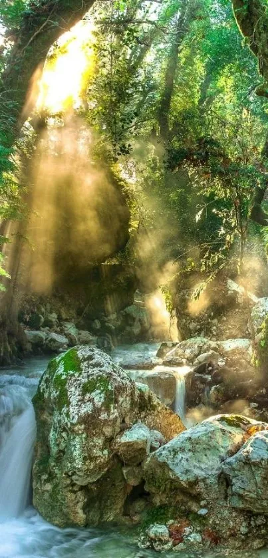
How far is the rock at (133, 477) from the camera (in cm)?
555.5
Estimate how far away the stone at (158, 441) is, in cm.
608.2
